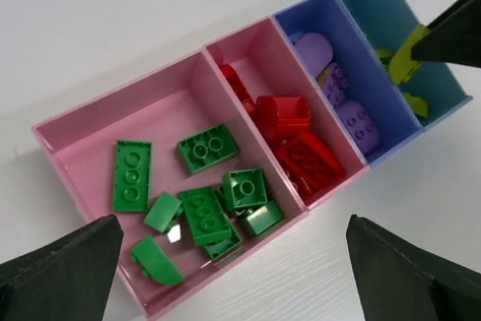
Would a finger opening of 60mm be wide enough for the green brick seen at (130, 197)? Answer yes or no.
Yes
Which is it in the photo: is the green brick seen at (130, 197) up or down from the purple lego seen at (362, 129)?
Down
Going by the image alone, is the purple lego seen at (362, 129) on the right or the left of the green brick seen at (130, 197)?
Right
